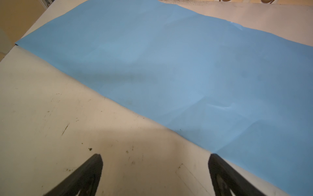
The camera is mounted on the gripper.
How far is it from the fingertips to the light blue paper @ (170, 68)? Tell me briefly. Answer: The light blue paper @ (170, 68) sits 5.5 inches from the gripper's fingertips.
